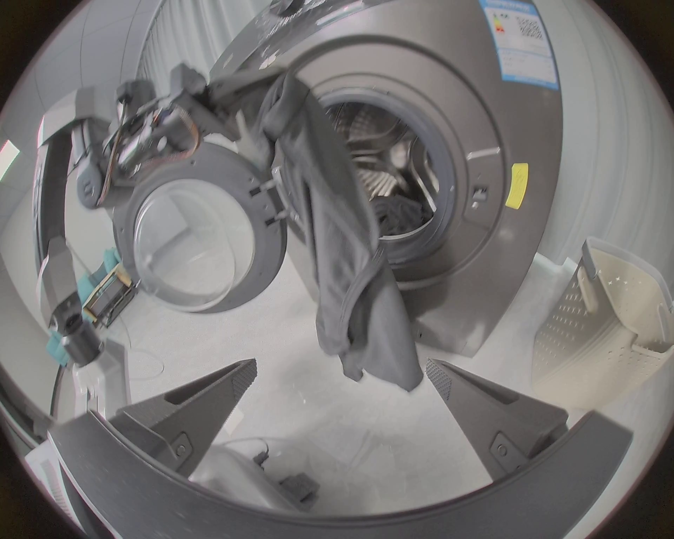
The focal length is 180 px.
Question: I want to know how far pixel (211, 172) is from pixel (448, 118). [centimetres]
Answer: Around 41.4 centimeters.

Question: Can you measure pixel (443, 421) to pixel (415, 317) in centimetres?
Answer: Around 28.9 centimeters.

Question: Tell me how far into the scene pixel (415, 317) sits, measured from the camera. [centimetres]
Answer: Around 42.6 centimeters.

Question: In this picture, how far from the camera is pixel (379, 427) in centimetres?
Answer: Around 36.9 centimeters.

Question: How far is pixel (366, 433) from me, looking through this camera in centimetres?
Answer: Around 36.4 centimeters.

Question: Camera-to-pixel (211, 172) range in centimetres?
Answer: Around 30.1 centimeters.

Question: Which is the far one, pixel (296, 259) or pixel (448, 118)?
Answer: Pixel (296, 259).

